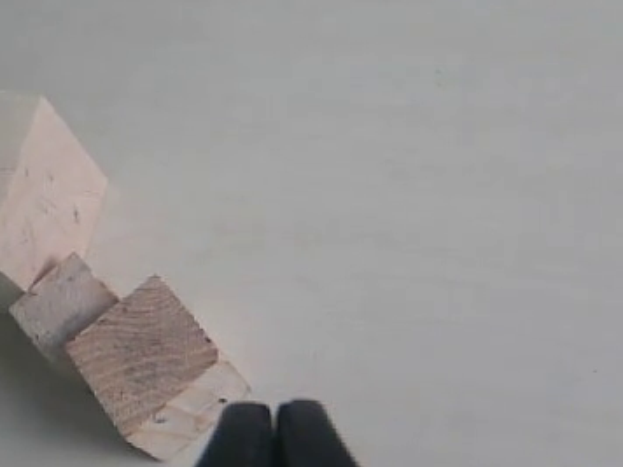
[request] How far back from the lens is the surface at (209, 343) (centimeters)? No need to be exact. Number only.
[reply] 34
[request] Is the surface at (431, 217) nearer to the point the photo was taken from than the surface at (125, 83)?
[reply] yep
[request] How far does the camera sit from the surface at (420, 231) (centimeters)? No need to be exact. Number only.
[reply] 40
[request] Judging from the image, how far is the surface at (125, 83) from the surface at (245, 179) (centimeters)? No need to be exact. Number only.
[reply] 10
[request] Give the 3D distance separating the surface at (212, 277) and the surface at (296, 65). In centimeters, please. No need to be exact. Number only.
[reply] 12
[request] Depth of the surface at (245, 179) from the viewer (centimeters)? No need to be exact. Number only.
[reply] 43
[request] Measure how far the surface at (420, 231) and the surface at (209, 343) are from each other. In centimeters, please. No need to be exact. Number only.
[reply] 12
